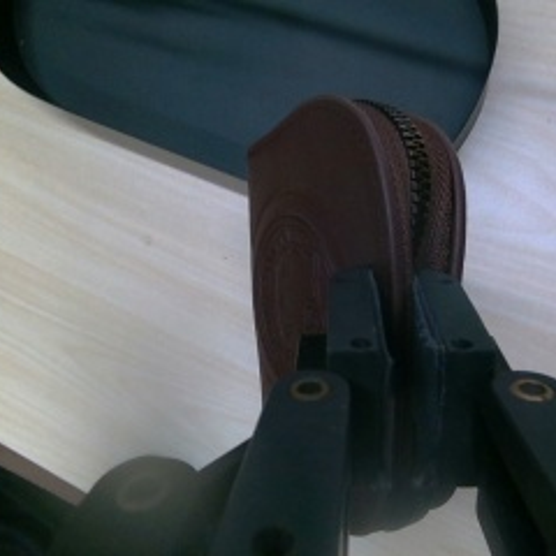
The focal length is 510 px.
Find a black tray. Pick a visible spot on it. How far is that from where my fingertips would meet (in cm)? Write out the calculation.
Where the fingertips would meet: pixel (384, 306), depth ≈ 11.2 cm
Black tray: pixel (186, 72), depth ≈ 28.3 cm
Ahead = object depth - fingertip depth = 28.3 - 11.2 = 17.1 cm
Right of the fingertips ≈ -9.8 cm
Down from the fingertips ≈ -12.2 cm
Straight-line distance = sqrt(ahead^2 + right^2 + down^2) = sqrt(17.1^2 + (-9.8)^2 + (-12.2)^2) = 23.2 cm
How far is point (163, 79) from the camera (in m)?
0.286
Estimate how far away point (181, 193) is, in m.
0.284
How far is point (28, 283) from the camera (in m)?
0.302
